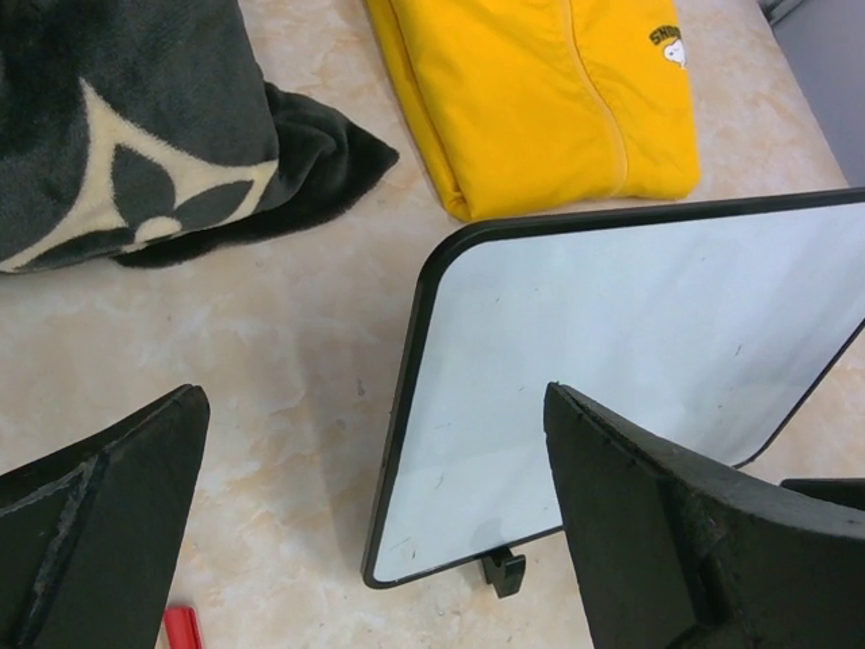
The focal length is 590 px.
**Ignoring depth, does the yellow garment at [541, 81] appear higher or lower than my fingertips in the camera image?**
Higher.

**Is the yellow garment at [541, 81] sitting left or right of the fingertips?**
Right.

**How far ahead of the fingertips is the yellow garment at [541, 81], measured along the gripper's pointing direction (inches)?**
13.3 inches.

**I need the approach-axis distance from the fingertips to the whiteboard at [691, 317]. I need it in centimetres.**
8.5 centimetres.

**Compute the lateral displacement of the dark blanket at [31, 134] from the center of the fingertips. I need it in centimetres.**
Left by 12.5 centimetres.

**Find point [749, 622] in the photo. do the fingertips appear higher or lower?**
Higher.

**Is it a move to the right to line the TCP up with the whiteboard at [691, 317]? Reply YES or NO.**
YES.

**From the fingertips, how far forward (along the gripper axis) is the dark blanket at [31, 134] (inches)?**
4.2 inches.

